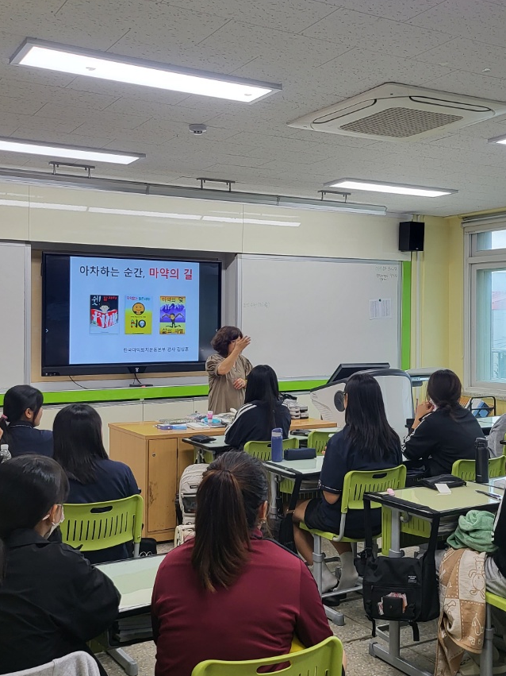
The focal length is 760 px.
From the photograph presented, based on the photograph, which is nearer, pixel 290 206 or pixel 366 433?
pixel 366 433

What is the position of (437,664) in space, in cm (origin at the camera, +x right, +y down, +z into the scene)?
(76, 134, 314)

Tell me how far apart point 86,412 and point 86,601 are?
5.02 feet

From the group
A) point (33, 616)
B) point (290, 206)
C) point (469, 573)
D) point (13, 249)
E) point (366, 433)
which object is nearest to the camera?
point (33, 616)

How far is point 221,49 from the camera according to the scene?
3.39 metres

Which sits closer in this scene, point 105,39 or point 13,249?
point 105,39

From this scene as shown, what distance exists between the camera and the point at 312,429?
5.83 meters

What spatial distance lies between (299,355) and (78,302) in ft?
7.76

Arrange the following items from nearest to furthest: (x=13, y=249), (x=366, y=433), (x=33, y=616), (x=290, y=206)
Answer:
(x=33, y=616)
(x=366, y=433)
(x=13, y=249)
(x=290, y=206)

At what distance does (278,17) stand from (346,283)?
17.4 ft

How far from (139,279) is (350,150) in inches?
103

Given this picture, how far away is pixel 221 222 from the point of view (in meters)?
7.42

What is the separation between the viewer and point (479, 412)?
7344 mm

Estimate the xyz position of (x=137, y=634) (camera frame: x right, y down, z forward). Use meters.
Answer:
(-0.33, 0.84, 2.18)

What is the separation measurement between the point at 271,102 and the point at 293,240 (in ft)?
12.0

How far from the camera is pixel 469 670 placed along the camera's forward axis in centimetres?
321

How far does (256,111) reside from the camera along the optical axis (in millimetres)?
4383

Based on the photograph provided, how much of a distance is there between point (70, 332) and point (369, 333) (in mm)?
3299

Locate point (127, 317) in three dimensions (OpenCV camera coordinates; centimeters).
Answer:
(-119, -20, 716)

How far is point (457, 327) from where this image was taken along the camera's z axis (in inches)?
349

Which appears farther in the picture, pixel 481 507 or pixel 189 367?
pixel 189 367

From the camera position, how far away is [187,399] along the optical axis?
729 cm

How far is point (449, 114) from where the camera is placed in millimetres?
4312
